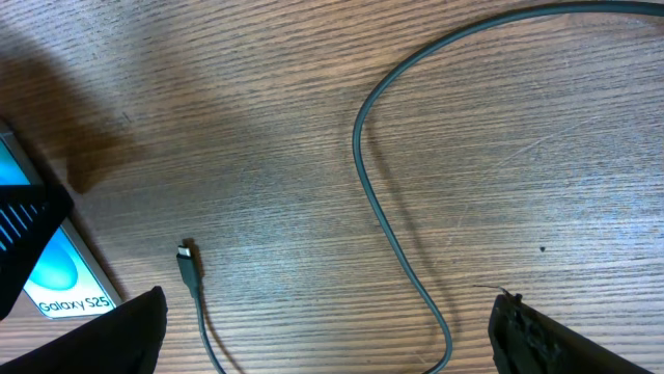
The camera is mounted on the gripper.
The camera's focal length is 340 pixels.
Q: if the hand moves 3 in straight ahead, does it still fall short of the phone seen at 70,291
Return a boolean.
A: True
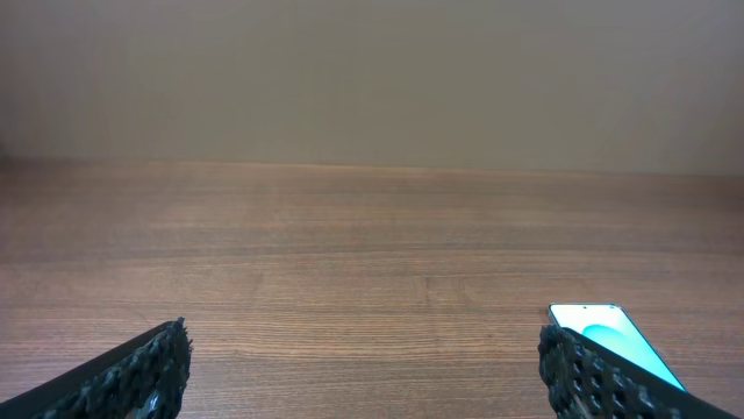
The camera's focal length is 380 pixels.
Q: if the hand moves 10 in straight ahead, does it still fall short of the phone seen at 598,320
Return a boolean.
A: False
